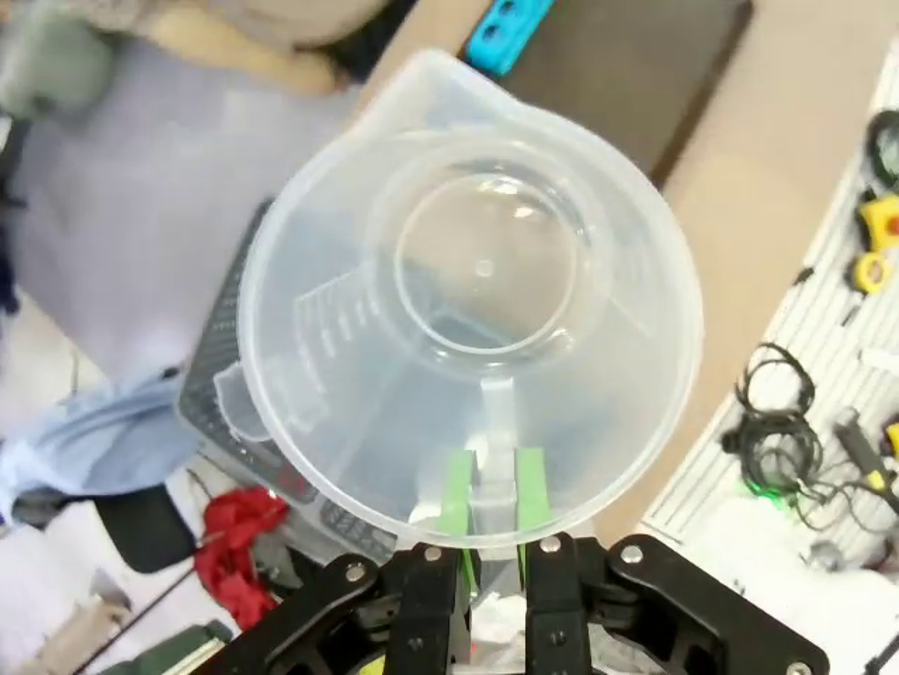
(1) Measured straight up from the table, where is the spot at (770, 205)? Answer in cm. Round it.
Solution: 0 centimeters
